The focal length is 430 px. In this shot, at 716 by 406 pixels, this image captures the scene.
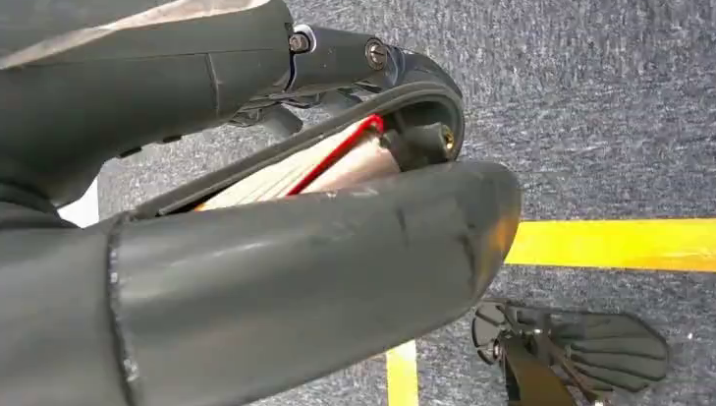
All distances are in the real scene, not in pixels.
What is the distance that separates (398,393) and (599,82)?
0.536 m

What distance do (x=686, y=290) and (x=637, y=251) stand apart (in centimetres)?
5.9

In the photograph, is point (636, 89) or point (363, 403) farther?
point (363, 403)

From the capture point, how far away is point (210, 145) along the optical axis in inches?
40.26

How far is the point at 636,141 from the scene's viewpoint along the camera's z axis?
500 millimetres

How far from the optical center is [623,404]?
1.650ft

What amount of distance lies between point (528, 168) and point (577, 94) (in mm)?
105

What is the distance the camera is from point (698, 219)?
46.9cm

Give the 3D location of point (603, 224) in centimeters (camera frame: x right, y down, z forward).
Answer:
(29.4, 2.6, 51.9)

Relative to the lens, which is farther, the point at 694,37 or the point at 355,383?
the point at 355,383

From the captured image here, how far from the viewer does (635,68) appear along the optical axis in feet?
1.640

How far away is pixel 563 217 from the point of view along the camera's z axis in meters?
0.544

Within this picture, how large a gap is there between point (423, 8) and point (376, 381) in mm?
608

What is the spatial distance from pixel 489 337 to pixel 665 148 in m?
0.311

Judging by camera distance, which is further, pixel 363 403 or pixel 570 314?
pixel 363 403

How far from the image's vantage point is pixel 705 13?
46.6cm

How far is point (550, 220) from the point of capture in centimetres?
55.2

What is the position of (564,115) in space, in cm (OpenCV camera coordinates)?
(25.8, -10.9, 54.2)

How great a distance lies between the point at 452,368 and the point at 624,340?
235mm

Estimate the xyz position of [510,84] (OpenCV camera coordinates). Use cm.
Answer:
(20.3, -15.9, 57.9)

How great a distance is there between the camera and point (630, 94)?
0.503m
